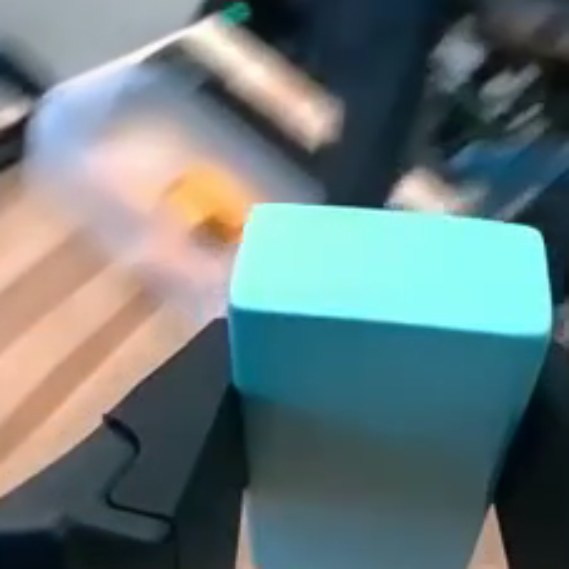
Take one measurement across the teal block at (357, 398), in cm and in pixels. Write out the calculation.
Physical size ≈ 3.0 cm
Edge pixels: (231, 384), (520, 417)
Size in pixels = √((520 − 231)² + (417 − 384)²) = 291 px
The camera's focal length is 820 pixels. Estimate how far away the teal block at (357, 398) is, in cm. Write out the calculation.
Distance = focal length × physical size ÷ size in pixels = 820 × 3.0 ÷ 291 = 8.5 cm
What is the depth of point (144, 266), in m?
0.55
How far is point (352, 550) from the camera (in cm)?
10.2
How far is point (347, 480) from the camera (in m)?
0.09
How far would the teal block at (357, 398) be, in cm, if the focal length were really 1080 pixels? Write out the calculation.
Distance = focal length × physical size ÷ size in pixels = 1080 × 3.0 ÷ 291 = 11.1 cm
